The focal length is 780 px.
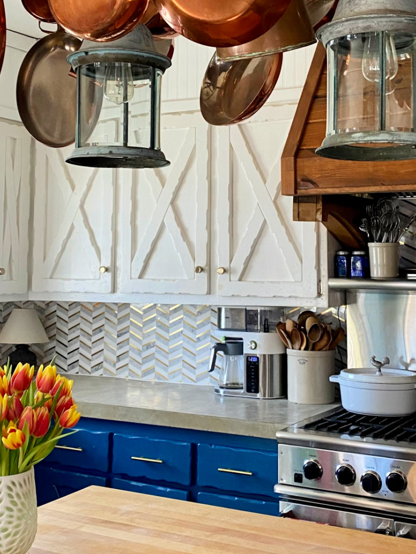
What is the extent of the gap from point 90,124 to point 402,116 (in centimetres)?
58

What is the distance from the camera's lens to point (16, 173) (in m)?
4.09

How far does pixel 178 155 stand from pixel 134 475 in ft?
4.82

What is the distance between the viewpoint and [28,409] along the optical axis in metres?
1.62

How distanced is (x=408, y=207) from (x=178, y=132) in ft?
3.77

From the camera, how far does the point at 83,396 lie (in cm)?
373

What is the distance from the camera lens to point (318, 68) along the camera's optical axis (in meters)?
3.15

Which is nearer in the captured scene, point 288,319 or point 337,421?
point 337,421

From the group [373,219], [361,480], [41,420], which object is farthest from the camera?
[373,219]

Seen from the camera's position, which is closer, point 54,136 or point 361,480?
point 54,136

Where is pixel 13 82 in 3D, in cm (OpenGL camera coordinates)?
(-100, 101, -398)

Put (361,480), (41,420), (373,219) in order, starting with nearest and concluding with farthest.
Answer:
(41,420), (361,480), (373,219)

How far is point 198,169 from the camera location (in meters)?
3.68

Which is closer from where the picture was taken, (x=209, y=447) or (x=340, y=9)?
(x=340, y=9)

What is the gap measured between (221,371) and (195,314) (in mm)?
341

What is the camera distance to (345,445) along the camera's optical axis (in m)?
2.89

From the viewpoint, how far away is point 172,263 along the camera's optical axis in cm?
376

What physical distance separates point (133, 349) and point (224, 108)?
2715mm

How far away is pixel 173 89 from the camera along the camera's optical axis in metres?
3.76

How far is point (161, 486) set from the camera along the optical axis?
134 inches

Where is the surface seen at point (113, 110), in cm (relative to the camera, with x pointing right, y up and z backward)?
(-18, 32, -146)

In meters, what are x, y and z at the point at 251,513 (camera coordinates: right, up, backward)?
(0.11, -0.58, -1.97)

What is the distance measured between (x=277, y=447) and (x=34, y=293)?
1.70 metres
